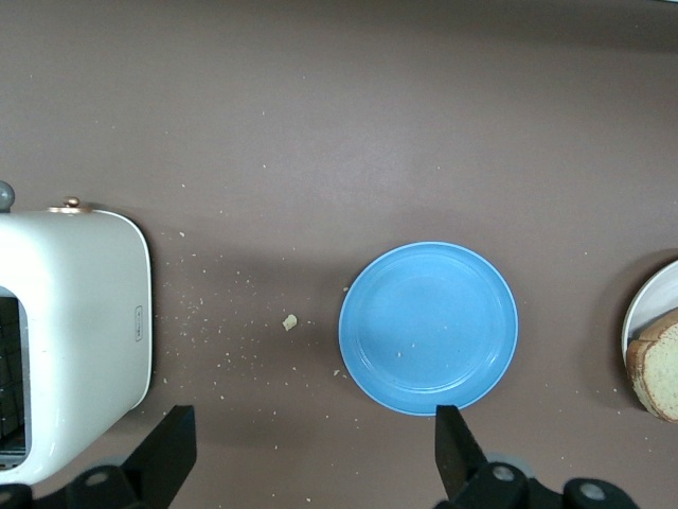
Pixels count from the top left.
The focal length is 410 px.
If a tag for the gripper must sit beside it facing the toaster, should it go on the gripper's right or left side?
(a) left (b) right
a

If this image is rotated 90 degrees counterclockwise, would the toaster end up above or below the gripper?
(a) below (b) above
a

